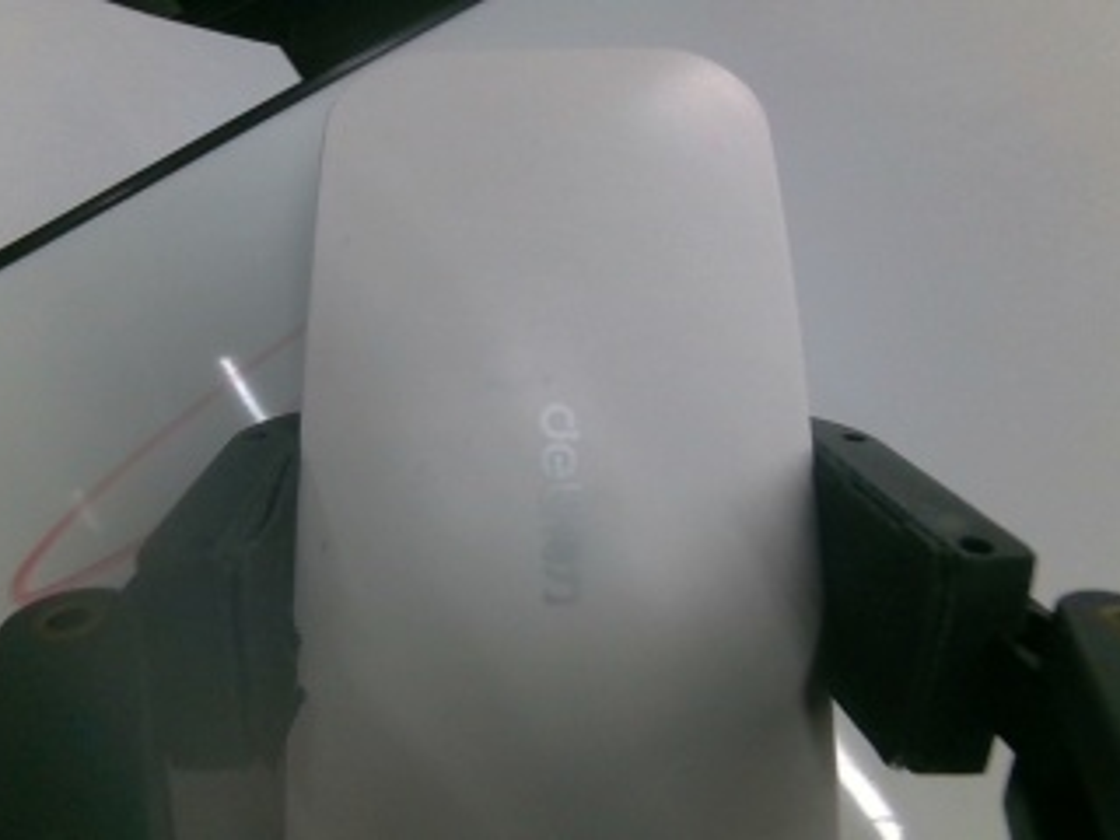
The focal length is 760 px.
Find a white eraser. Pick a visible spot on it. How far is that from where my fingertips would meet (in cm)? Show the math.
Where the fingertips would meet: at (534, 463), depth ≈ 11.2 cm
White eraser: at (554, 554), depth ≈ 8.1 cm
Ahead = object depth - fingertip depth = 8.1 - 11.2 = -3.1 cm
Right of the fingertips ≈ 0.0 cm
Down from the fingertips ≈ 0.8 cm
Straight-line distance = √(ahead² + right² + down²) = √((-3.1)² + 0.0² + 0.8²) = 3.2 cm
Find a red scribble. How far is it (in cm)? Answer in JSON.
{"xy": [201, 407], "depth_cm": 11.7}
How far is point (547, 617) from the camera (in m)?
0.08
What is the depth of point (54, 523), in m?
0.11
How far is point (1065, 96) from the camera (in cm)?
12.5
